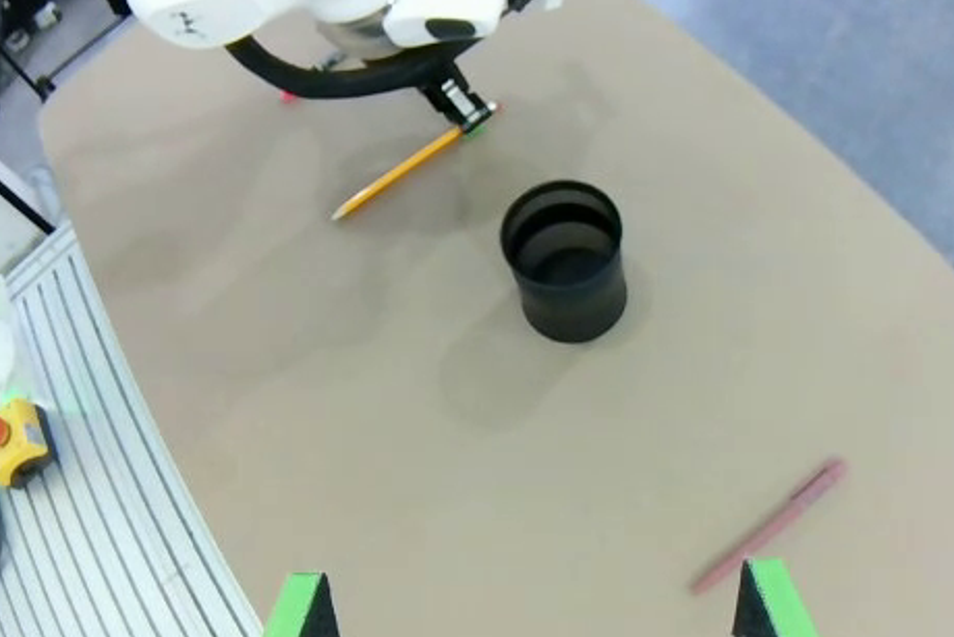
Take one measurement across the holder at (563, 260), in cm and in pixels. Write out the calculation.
Actual span ≈ 11.9 cm
Opposite edges: (556, 181), (570, 342)
Span in pixels = √((570 - 556)² + (342 - 181)²) = 162 px
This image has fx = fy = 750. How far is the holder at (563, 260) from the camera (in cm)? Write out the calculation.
Distance = focal length · actual span / span in pixels = 750 · 11.9 / 162 = 55.1 cm
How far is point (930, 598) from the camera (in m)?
0.463
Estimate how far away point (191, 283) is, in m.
0.650
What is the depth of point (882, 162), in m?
1.615
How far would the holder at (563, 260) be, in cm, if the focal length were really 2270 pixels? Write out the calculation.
Distance = focal length · actual span / span in pixels = 2270 · 11.9 / 162 = 166.7 cm
